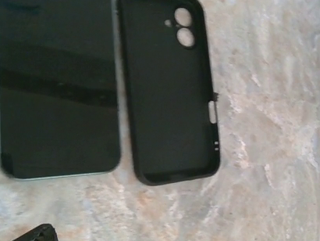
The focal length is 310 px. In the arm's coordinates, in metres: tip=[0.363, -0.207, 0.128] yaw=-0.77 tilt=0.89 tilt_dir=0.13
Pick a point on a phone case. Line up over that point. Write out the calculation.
Phone case: at (168, 94)
Spot straight below the gripper: (81, 214)
Offset right in the image: about 0.061 m
Offset up in the image: about 0.087 m
Image right, in the arm's axes = (cos(yaw), sin(yaw)) = (cos(-0.77), sin(-0.77)) = (0.718, -0.696)
Image up, in the arm's axes = (-sin(yaw), cos(yaw)) = (0.696, 0.718)
Move = offset right * image right + offset up * image up = 0.061 * (0.718, -0.696) + 0.087 * (0.696, 0.718) = (0.104, 0.020) m
Goal = tip + move = (0.363, -0.207) + (0.104, 0.020) = (0.467, -0.187) m
Distance to move = sqrt(0.104^2 + 0.020^2) = 0.106 m
Lined up already (within 0.02 m)? 0.106 >= 0.02, so no
